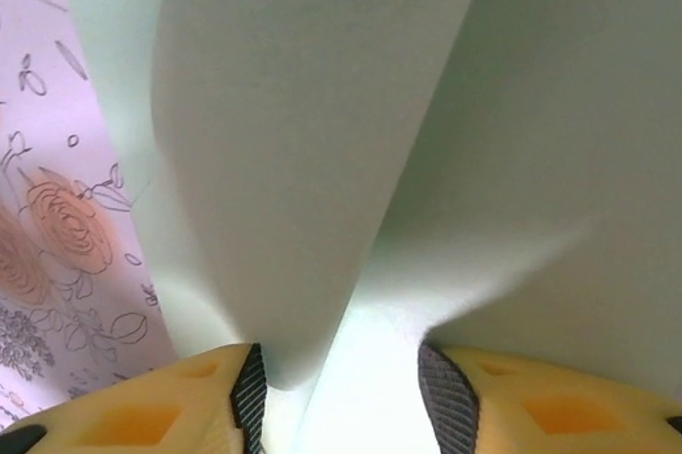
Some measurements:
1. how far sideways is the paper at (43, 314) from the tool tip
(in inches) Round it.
For the paper at (43, 314): 4 in left.
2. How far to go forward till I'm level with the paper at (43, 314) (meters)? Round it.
Still 0.05 m.
